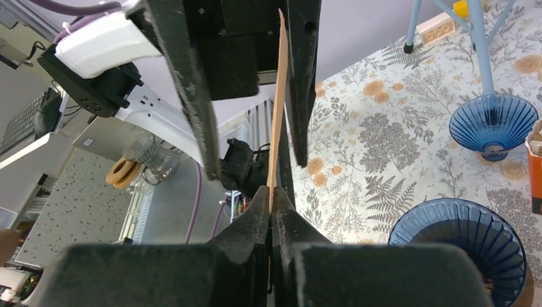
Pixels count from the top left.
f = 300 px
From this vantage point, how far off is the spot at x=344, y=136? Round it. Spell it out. sixty-three centimetres
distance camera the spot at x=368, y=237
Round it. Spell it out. forty-eight centimetres
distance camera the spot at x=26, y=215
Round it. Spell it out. one hundred ninety-four centimetres
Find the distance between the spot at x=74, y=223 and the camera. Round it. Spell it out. two hundred four centimetres
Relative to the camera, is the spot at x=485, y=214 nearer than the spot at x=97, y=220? yes
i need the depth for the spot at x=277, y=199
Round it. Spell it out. twelve centimetres
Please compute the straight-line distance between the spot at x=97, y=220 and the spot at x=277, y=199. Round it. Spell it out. two hundred forty-eight centimetres
